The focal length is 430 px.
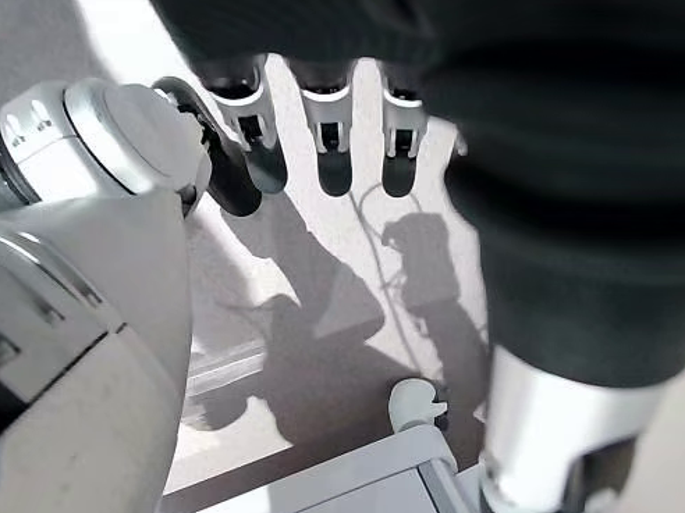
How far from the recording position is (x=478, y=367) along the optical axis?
0.799 meters

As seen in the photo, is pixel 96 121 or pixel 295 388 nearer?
pixel 96 121

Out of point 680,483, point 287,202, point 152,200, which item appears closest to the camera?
point 152,200

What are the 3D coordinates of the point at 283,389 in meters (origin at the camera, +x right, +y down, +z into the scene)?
(-0.111, 0.243, 0.755)

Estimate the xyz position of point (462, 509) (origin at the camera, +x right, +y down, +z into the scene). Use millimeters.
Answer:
(161, 342, 536)

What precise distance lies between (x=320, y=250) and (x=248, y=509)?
0.424 m

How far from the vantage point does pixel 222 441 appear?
0.762 m

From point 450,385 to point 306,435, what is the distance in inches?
11.57

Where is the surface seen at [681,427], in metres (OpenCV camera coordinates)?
(0.365, 0.184, 0.434)

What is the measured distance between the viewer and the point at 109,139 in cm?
26.5

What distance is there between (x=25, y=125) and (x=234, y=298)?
1.551ft

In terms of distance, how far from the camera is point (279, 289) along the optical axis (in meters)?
0.715

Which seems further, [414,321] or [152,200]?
[414,321]

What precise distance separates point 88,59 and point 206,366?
1.516 feet

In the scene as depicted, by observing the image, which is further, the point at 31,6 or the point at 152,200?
the point at 31,6

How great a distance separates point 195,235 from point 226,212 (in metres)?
0.062

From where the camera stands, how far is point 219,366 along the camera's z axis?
0.732 metres

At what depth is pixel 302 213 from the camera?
69.4 centimetres

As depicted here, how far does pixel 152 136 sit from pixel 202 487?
708mm

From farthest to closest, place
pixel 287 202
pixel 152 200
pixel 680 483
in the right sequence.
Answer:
1. pixel 287 202
2. pixel 680 483
3. pixel 152 200

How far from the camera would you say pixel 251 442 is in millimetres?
768

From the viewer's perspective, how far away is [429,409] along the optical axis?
746mm

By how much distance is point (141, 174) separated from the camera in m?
0.273
